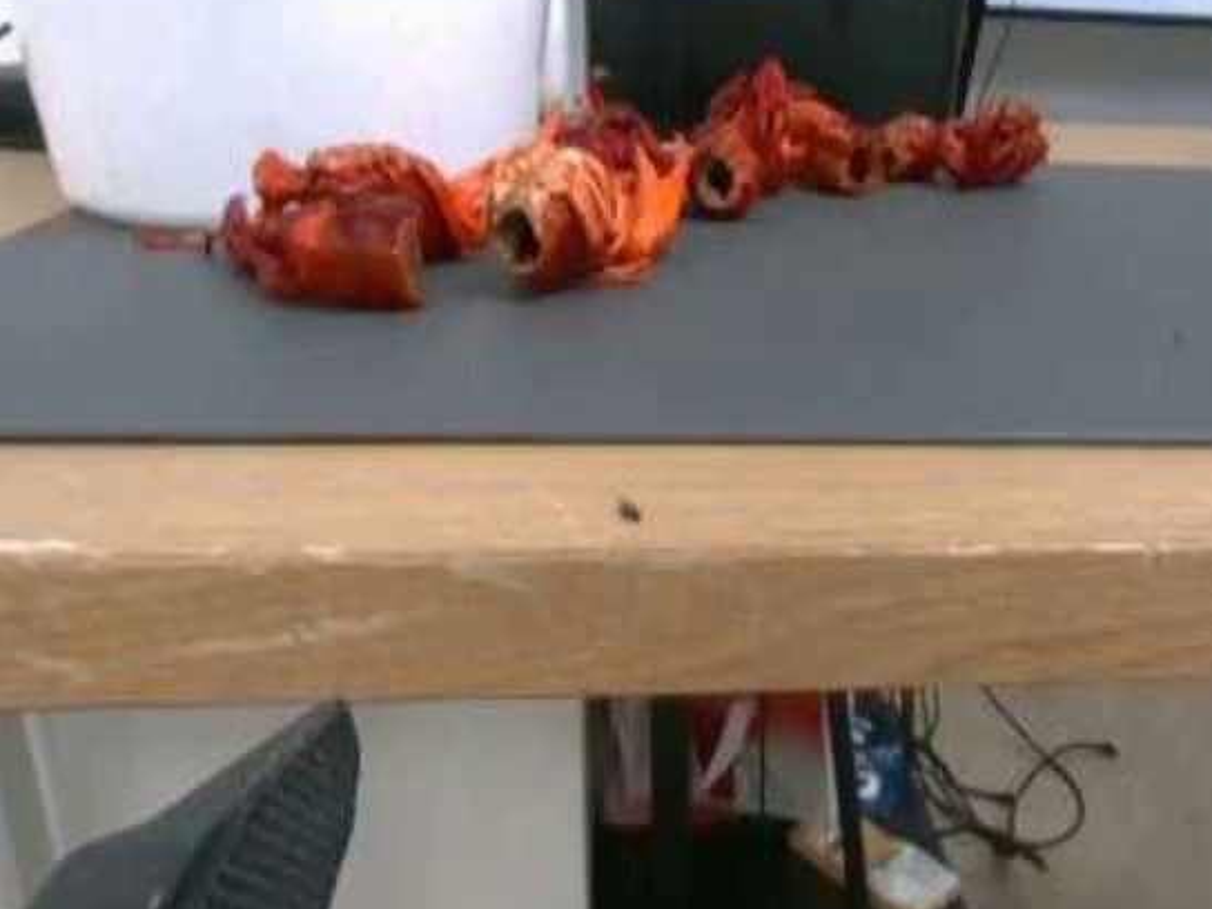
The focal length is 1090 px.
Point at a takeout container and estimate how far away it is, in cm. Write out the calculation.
Location: (217, 16)
Edge pixels: (15, 26), (540, 64)
Size in the image = √((540 - 15)² + (64 - 26)²) = 526 px
Physical size ≈ 18.2 cm
Depth = focal length · physical size / size in the image = 1090 · 18.2 / 526 = 37.7 cm
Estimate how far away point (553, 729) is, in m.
0.975
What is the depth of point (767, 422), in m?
0.238
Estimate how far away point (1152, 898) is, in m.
1.429
